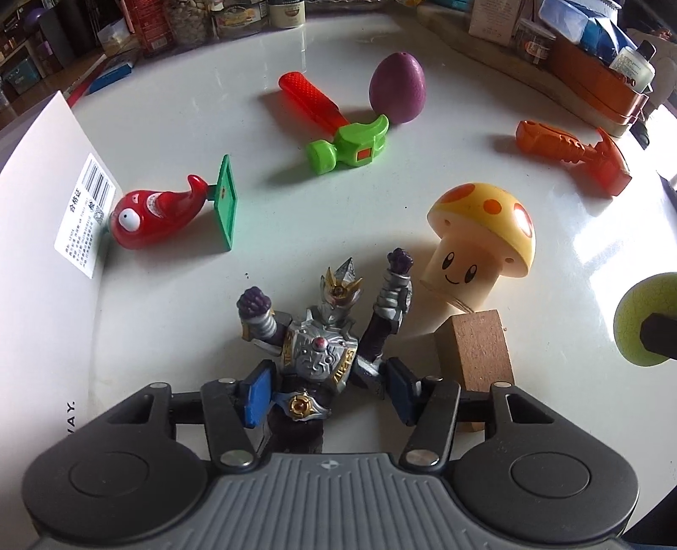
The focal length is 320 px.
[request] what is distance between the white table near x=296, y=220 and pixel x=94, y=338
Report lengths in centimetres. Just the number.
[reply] 16.7
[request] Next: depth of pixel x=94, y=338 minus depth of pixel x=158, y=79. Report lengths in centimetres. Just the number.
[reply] -13.7
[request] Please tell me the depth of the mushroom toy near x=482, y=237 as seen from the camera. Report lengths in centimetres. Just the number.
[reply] 13.7
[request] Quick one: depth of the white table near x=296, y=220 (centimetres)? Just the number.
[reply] 20.6
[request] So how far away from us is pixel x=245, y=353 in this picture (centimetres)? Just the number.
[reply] 17.1
